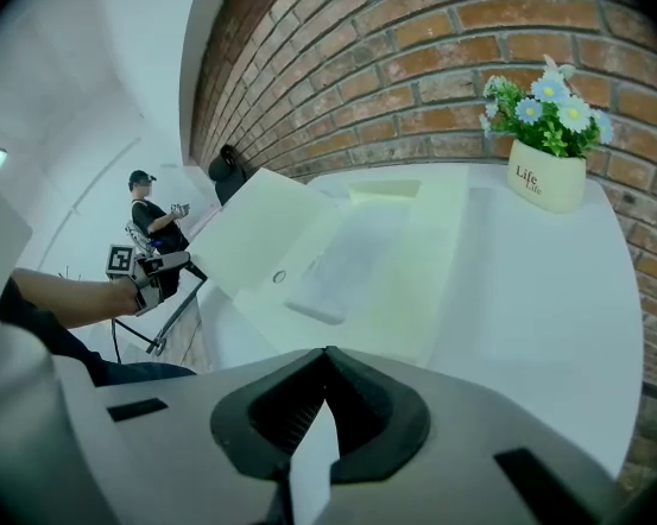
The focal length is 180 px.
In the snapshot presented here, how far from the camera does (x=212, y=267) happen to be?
0.38 metres

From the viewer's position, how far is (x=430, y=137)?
0.32 meters

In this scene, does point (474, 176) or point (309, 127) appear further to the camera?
point (309, 127)

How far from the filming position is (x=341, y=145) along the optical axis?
494 millimetres

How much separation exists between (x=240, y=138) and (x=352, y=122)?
725mm

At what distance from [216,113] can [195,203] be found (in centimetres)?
170.5

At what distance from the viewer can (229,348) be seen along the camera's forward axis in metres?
0.27

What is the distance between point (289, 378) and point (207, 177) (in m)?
2.77

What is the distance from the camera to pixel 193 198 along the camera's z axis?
1967 millimetres

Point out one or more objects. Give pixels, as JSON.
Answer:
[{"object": "folder", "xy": [336, 253]}]

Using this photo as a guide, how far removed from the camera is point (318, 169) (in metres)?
0.64

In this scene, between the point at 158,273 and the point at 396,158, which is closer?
the point at 158,273

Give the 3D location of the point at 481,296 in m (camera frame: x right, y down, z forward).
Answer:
(0.159, 0.035, 0.154)

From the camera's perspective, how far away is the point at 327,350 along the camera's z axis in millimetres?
99

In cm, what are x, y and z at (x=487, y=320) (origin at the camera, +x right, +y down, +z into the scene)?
(15.3, 5.5, 13.7)

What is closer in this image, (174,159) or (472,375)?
(472,375)

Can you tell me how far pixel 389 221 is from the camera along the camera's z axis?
0.992 feet

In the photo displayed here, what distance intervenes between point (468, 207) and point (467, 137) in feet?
0.59
